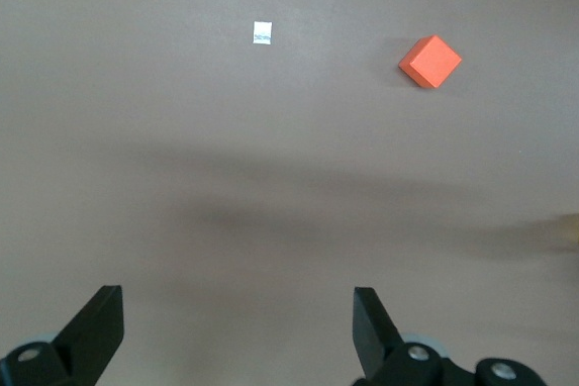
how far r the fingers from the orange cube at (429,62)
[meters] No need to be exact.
0.44
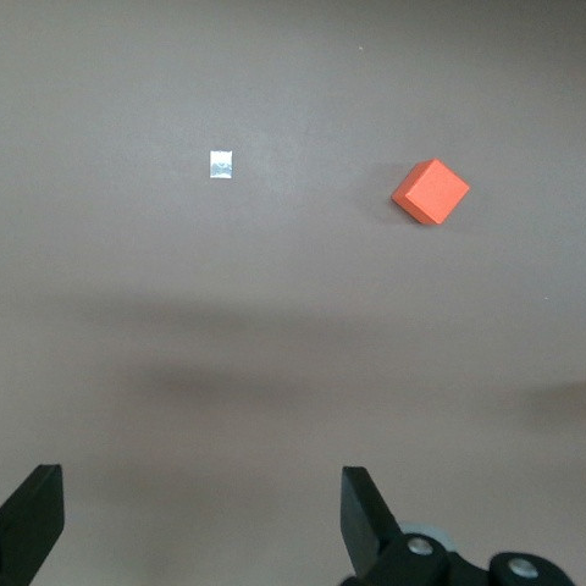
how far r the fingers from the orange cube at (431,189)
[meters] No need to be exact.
0.43
